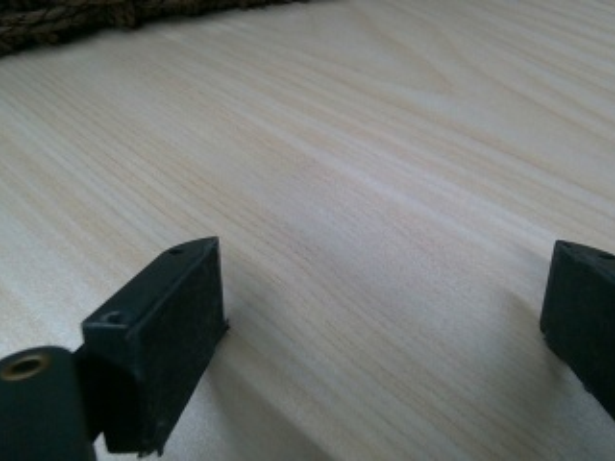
does the camera sit more than 3.4cm from pixel (610,304)
(yes/no)
=> Yes.
How far is pixel (396,198) from where the picture was taken in centimeters? Digits only.
=> 12.6
Does pixel (70,191) sit beyond the 7cm mark from the camera? (yes/no)
=> Yes.
What depth would a depth sensor at the camera report for pixel (239,206) in centimeters? Digits only.
=> 13.0
depth of pixel (79,223)
(Unit: centimeters) Digits only.
=> 13.2
Which is the closer of the two, pixel (348,362) or pixel (544,160)?
=> pixel (348,362)
Distance of pixel (610,304) relative to pixel (239,206) in centimeters? Digits only.
=> 9.8
